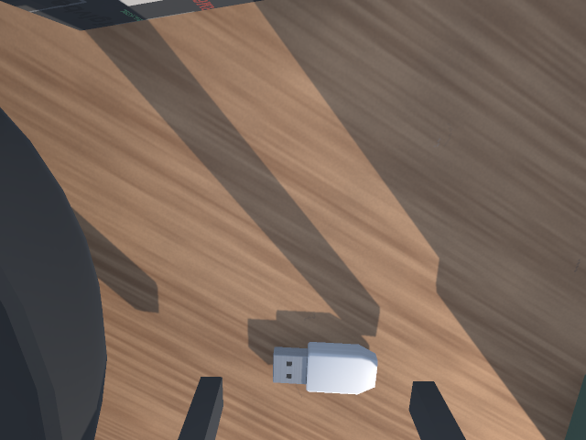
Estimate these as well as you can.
1. Report the point-to-point distance between the USB stick at (327, 368) and the spot at pixel (504, 379). Use a full sentence.
The actual distance between the USB stick at (327, 368) and the spot at pixel (504, 379) is close to 6.6 centimetres.
2. What's the distance to the USB stick at (327, 368) from the camera position? Use a full sentence.
The distance between the lens and the USB stick at (327, 368) is 11.5 centimetres.
3. Measure how far the spot at pixel (561, 188) and the spot at pixel (207, 43) are from each other. Use a full sentence.
The real-world distance between the spot at pixel (561, 188) and the spot at pixel (207, 43) is approximately 11.2 centimetres.
4. What is the depth value of the spot at pixel (504, 379)? Use a full sentence.
From the viewpoint of this photo, the spot at pixel (504, 379) is 12.2 centimetres away.
5. The spot at pixel (342, 147) to the spot at pixel (233, 357), how far? Use a full sentence.
The spot at pixel (342, 147) and the spot at pixel (233, 357) sit about 8.5 centimetres from each other.
6. How far off is the spot at pixel (561, 188) from whoever took this picture? Use a full sentence.
The range from the camera to the spot at pixel (561, 188) is 10.0 centimetres.
